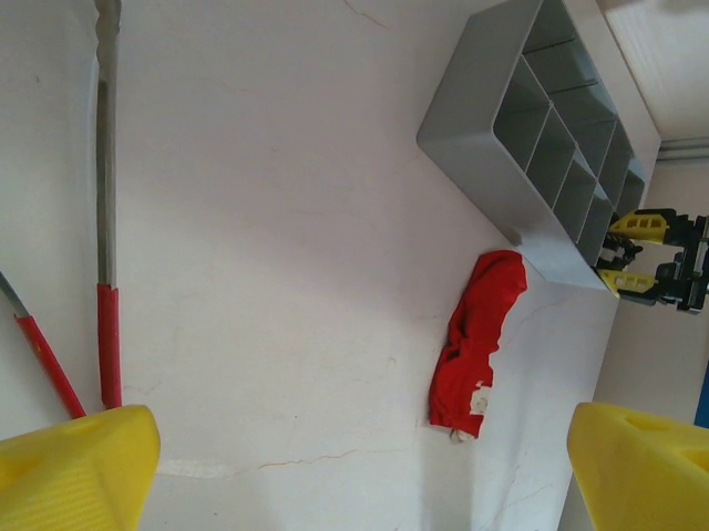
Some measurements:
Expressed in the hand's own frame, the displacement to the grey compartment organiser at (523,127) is 5.8 in to the right, 0.6 in up and 13.1 in forward.
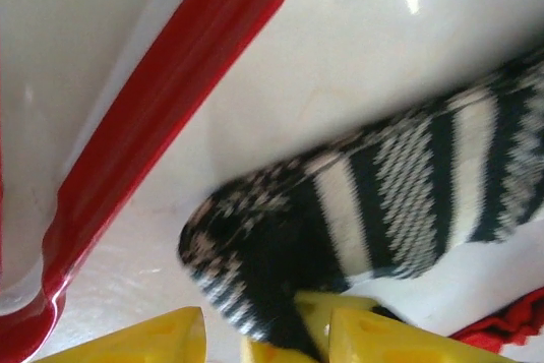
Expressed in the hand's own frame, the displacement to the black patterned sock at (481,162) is 2.7 in to the right, 0.8 in up and 1.9 in forward.
